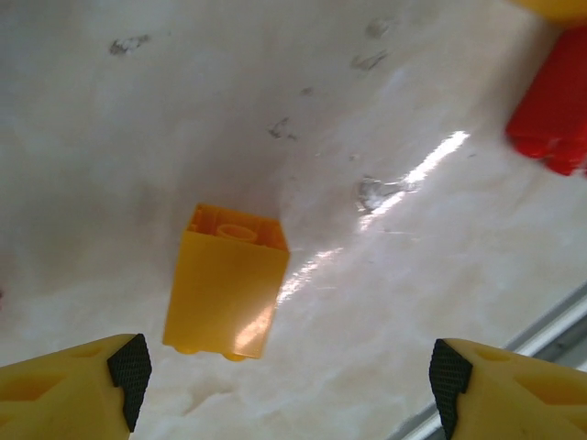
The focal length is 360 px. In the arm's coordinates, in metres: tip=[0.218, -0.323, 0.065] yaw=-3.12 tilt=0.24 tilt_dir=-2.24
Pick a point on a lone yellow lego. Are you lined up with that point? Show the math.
Lone yellow lego: at (227, 280)
Spot straight below the gripper: (281, 317)
Error right in the picture ≈ -0.016 m
Error up in the picture ≈ 0.014 m
Picture right, in the arm's axes = (cos(yaw), sin(yaw)) = (cos(-3.12), sin(-3.12)) = (-1.000, -0.022)
Picture up, in the arm's axes = (-sin(yaw), cos(yaw)) = (0.022, -1.000)
Move = error right * picture right + error up * picture up = -0.016 * (-1.000, -0.022) + 0.014 * (0.022, -1.000) = (0.016, -0.014) m
Goal = tip + move = (0.218, -0.323) + (0.016, -0.014) = (0.234, -0.337) m
Length of the move = sqrt(0.016^2 + (-0.014)^2) = 0.021 m
Lined up (within 0.02 m)? 0.021 >= 0.02, so no
